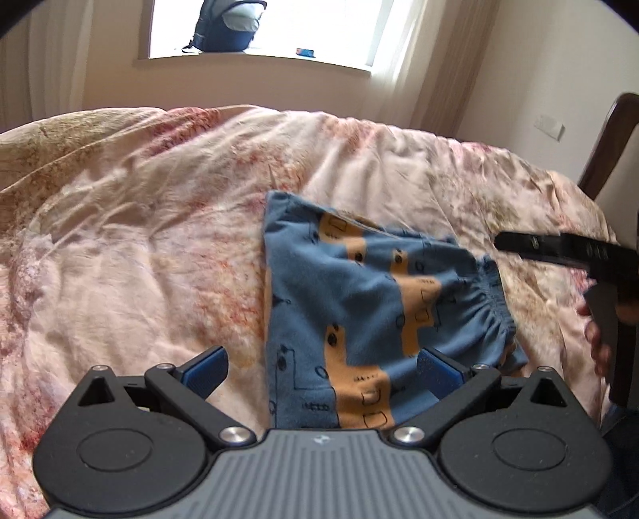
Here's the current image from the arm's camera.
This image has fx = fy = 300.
So how far is the spot at pixel [209, 184] from the spot at pixel [399, 207] (cm)? Answer: 22.5 cm.
How far is the spot at pixel [179, 150] from me, looking through this camera (cm)? Answer: 30.7 cm.
Say the depth of the spot at pixel [351, 104]. Report lengths in cm. Answer: 151.4 cm.
Is the spot at pixel [463, 329] less than 50 cm out from the lens? Answer: Yes.
